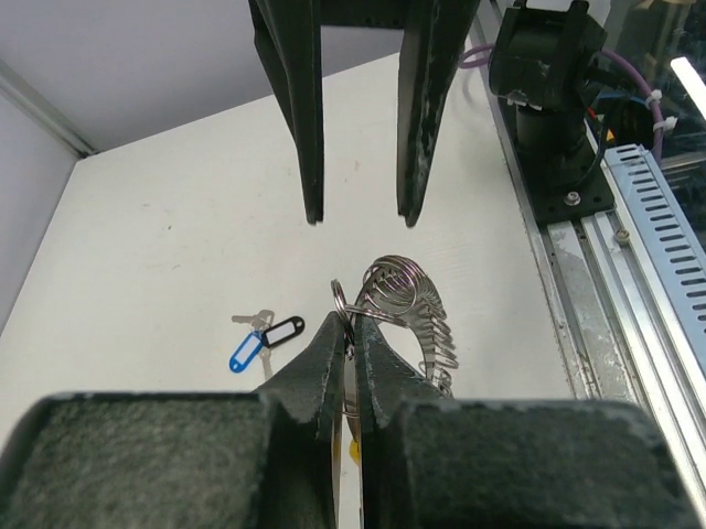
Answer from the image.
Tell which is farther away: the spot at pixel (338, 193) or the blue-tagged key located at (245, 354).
The spot at pixel (338, 193).
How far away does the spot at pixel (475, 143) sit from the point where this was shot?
19.1 in.
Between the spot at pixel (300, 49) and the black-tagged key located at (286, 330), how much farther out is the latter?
13.1 in.
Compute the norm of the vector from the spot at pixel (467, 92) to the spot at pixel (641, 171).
8.7 in.
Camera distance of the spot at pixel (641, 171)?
16.0 in.
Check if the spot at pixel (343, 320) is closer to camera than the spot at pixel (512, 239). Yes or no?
Yes.
